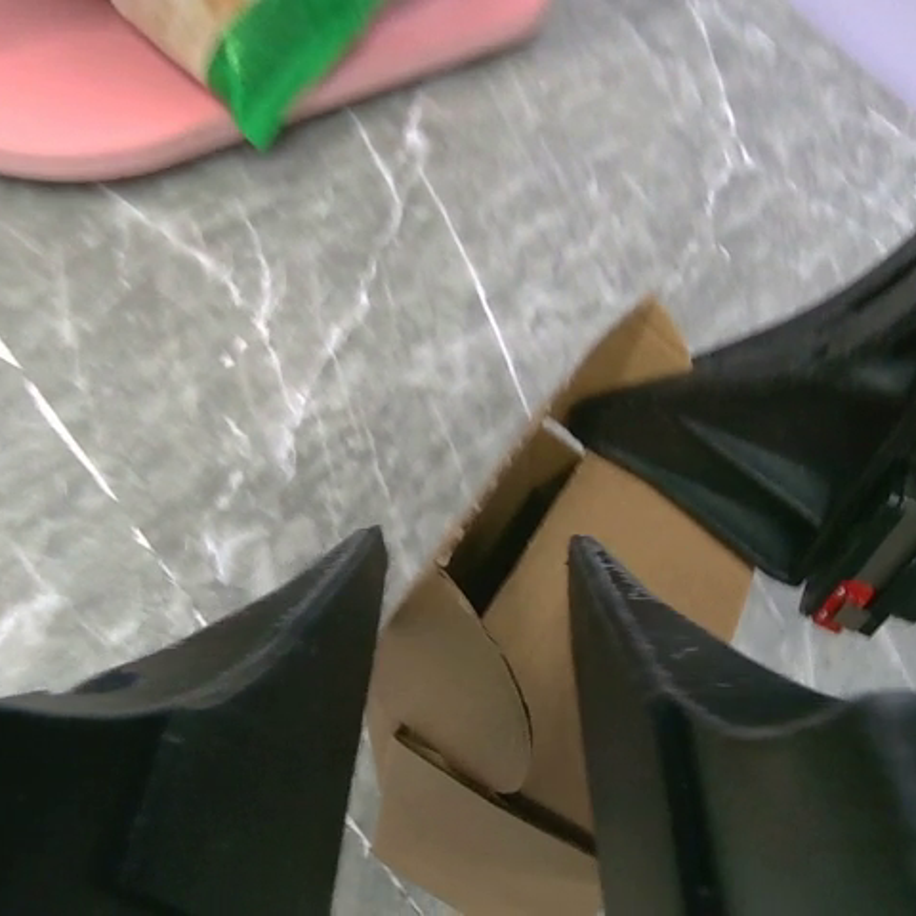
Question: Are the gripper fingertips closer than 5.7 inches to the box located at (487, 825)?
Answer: yes

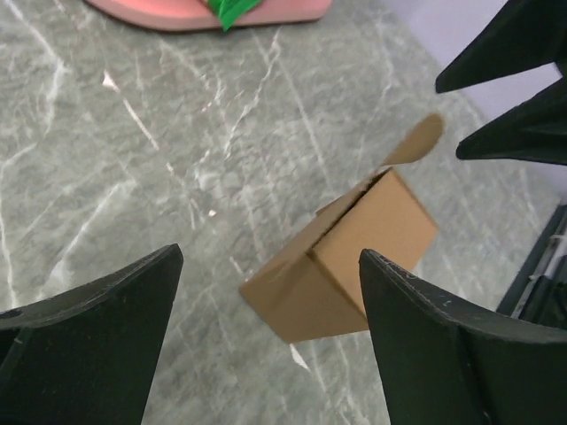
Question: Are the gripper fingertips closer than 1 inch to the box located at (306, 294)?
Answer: no

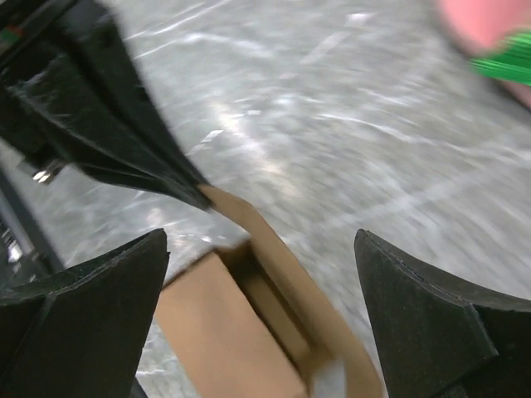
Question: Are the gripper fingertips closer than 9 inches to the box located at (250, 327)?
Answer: yes

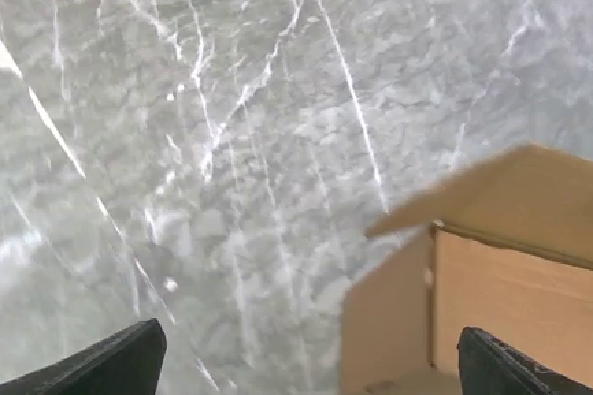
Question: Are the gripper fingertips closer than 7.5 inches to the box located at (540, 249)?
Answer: yes

